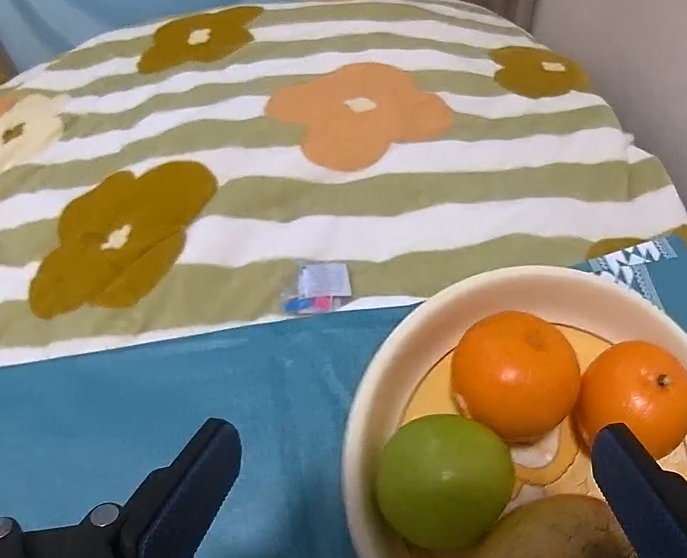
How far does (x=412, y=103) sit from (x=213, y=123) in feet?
1.027

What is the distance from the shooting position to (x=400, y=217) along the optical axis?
0.527 metres

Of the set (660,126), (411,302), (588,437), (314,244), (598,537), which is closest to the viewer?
(598,537)

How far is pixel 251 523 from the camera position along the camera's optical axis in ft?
0.552

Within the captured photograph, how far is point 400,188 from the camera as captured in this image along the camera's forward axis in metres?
0.553

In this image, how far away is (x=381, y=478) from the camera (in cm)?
14.1

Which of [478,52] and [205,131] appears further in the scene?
[478,52]

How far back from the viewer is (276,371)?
0.212 meters

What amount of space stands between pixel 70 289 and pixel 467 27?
0.913 meters

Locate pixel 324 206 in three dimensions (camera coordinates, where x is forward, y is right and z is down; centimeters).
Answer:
(53.8, -2.4, -9.0)

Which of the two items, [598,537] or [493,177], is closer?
[598,537]

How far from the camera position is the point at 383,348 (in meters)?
0.179

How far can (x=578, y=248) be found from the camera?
0.473 meters

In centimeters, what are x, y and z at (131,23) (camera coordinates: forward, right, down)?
(106.0, -69.5, -78.7)

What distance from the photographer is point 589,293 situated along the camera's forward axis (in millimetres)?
199

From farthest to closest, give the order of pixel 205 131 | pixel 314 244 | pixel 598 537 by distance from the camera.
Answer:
1. pixel 205 131
2. pixel 314 244
3. pixel 598 537

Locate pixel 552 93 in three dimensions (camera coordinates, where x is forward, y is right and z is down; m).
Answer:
(0.661, 0.359, -0.342)

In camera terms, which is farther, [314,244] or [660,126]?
[660,126]

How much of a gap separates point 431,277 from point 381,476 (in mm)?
348

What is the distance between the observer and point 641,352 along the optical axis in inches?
6.11

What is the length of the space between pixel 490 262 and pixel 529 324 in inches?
12.52

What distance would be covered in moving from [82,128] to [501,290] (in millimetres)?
791

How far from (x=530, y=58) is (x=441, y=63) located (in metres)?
0.206
